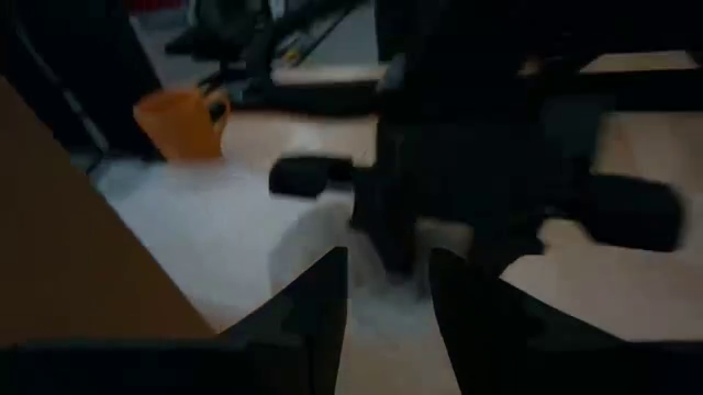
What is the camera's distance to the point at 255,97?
62.7 centimetres

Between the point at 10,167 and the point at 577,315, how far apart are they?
0.34 m

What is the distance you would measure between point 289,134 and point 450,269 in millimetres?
484

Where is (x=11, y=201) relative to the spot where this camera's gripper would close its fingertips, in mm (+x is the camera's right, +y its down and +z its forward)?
(-144, -19, 28)

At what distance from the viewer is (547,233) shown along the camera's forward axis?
1.072 ft

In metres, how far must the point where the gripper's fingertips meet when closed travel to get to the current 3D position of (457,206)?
0.04

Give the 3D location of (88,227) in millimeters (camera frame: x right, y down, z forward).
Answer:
(-127, 13, 169)

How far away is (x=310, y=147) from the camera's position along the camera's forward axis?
0.50m

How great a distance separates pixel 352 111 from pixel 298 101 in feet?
0.33

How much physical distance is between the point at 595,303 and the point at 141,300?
31.9 centimetres

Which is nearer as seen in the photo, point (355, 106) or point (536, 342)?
point (536, 342)

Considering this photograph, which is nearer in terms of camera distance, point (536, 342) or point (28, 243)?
point (536, 342)

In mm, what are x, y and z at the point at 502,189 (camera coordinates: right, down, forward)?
(55, -4, 131)

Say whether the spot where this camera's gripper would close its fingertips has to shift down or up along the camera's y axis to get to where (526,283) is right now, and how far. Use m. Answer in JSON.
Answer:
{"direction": "down", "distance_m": 0.049}

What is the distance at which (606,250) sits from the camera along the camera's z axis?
0.30 m

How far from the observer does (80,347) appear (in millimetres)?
34

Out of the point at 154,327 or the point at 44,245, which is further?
the point at 154,327

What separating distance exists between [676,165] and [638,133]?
0.07 m

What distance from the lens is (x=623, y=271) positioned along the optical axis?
0.29 metres

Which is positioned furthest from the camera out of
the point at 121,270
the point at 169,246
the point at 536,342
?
the point at 169,246

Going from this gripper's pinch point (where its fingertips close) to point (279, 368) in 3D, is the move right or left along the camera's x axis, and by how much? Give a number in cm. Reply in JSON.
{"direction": "left", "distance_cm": 1.9}

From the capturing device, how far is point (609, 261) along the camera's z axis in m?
0.30

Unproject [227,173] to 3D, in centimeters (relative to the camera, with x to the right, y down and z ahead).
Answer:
(-15.7, -3.4, 44.0)

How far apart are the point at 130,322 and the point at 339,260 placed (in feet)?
0.56

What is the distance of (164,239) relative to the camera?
1.204 ft

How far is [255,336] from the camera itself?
5.7cm

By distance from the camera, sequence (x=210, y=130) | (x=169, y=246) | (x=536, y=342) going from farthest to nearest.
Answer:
(x=210, y=130) > (x=169, y=246) > (x=536, y=342)
